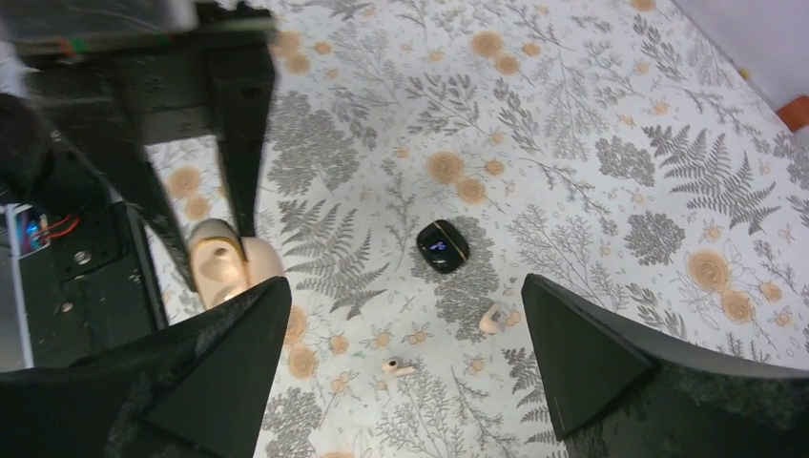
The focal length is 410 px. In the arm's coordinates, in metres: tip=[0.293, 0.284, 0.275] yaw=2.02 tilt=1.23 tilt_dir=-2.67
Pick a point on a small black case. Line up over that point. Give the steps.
Small black case: pixel (442, 243)
Where the gripper would land: (424, 350)
Error right in the image: about 0.020 m
Error up in the image: about 0.100 m
Image right, in the arm's axes = (cos(yaw), sin(yaw)) = (cos(2.02), sin(2.02)) = (-0.434, 0.901)
Image up, in the arm's axes = (-sin(yaw), cos(yaw)) = (-0.901, -0.434)
Move = error right * image right + error up * image up = 0.020 * (-0.434, 0.901) + 0.100 * (-0.901, -0.434) = (-0.099, -0.025) m
New position = tip + move = (0.293, 0.284) + (-0.099, -0.025) = (0.194, 0.259) m
Distance to move = sqrt((-0.099)^2 + (-0.025)^2) = 0.102 m
Lined up already (within 0.02 m)? 0.102 >= 0.02, so no
